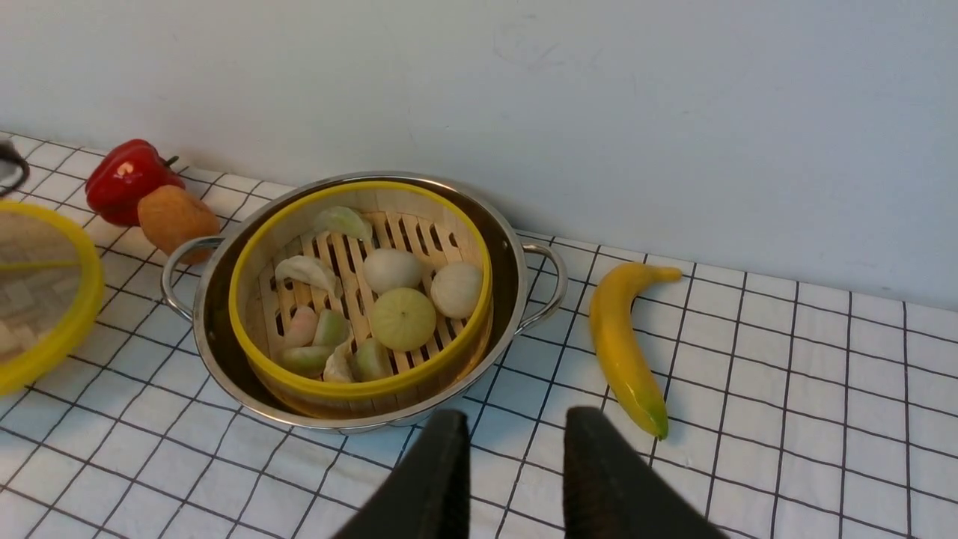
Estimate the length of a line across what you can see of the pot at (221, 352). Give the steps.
Real size ≈ 27.7 cm
Opposite edges: (219, 384), (494, 209)
Size in the image = sqrt((494 - 219)^2 + (384 - 209)^2) = 326 px
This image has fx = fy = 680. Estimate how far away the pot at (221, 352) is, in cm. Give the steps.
Distance from the camera = focal length * real size / size in the image = 680 * 27.7 / 326 = 57.8 cm
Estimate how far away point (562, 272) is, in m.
0.579
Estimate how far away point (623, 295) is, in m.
0.616
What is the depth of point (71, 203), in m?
0.756
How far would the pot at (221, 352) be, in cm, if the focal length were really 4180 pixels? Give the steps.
Distance from the camera = focal length * real size / size in the image = 4180 * 27.7 / 326 = 355.2 cm
